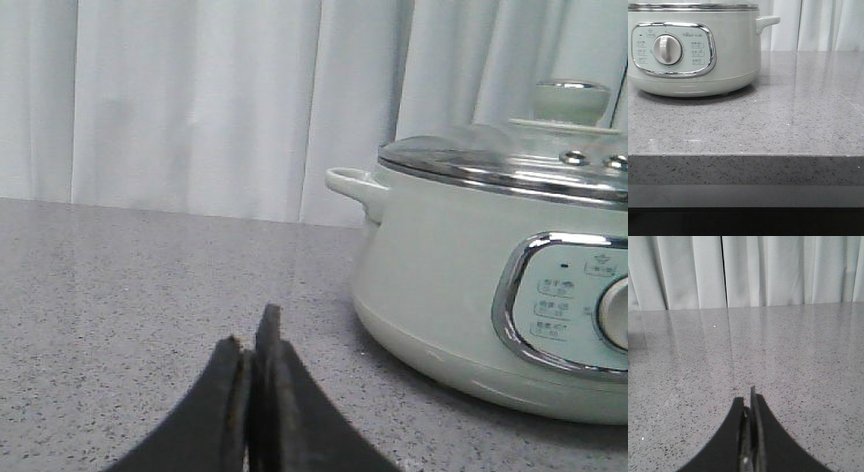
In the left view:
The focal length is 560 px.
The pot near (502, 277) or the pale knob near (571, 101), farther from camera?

the pale knob

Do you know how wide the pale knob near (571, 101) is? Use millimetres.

26 mm

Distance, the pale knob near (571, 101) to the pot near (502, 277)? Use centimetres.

14.4 cm

